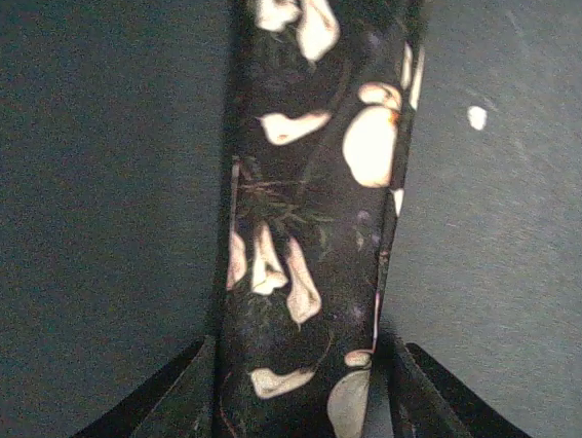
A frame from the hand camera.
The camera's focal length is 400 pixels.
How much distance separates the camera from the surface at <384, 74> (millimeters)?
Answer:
Approx. 81 mm.
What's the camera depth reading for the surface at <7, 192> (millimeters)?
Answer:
Approx. 96 mm.
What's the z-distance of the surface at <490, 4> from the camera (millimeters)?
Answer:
Approx. 87 mm.
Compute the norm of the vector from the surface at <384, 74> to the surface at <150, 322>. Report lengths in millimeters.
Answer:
Approx. 78 mm.
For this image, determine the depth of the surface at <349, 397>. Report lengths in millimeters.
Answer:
Approx. 87 mm.
